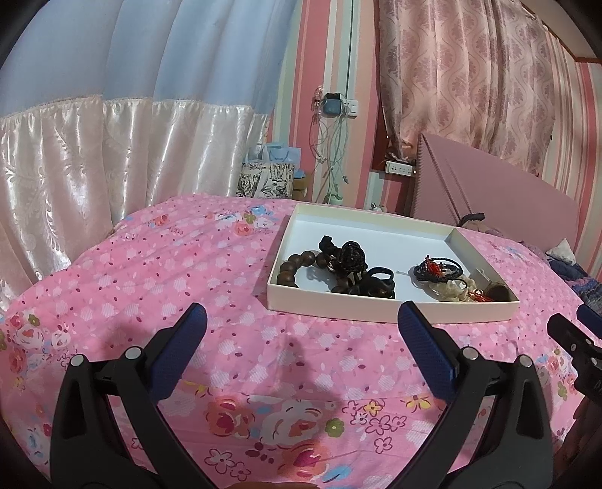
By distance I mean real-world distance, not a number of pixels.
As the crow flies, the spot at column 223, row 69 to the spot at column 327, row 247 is 580 millimetres.
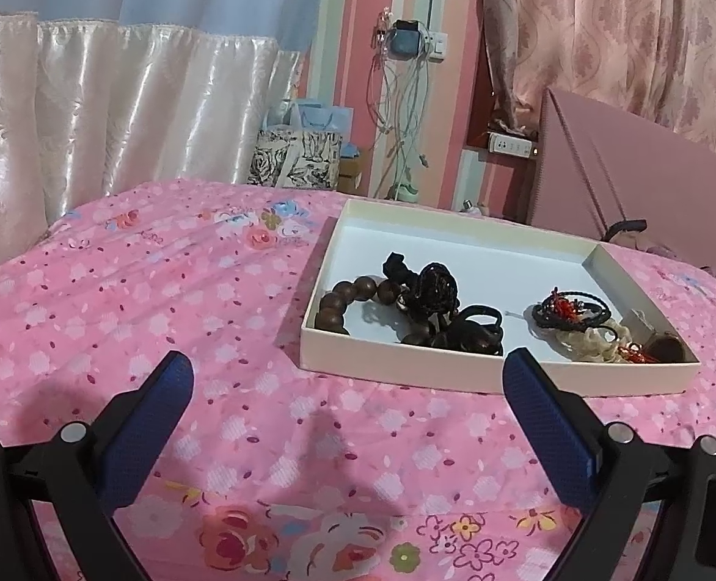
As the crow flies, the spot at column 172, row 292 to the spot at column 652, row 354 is 382 millimetres.
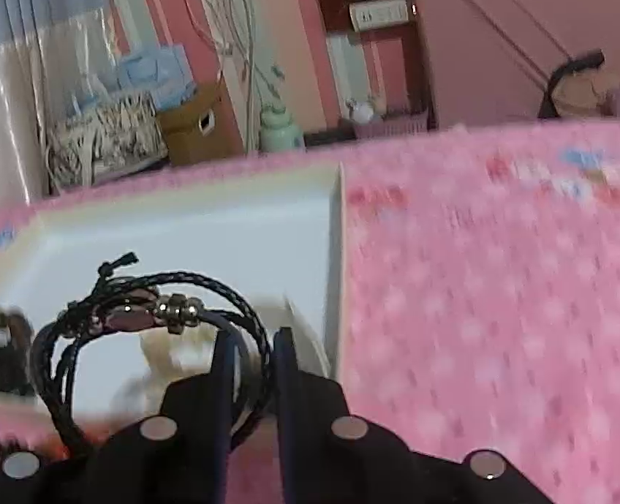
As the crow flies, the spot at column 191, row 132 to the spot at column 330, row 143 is 383 millimetres.
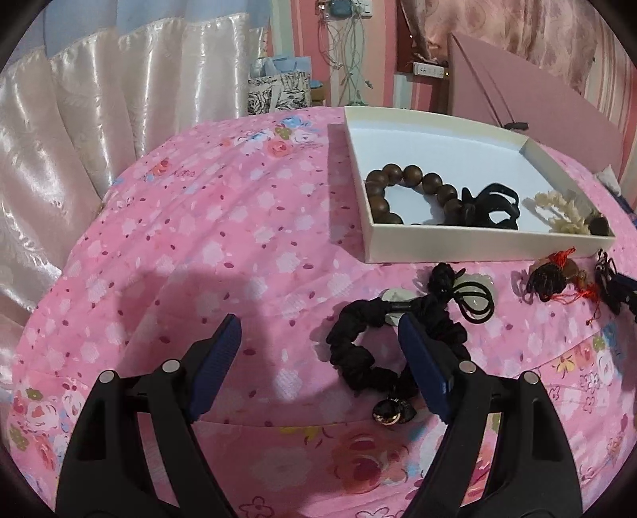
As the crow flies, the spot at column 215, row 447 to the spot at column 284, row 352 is 63 millimetres.
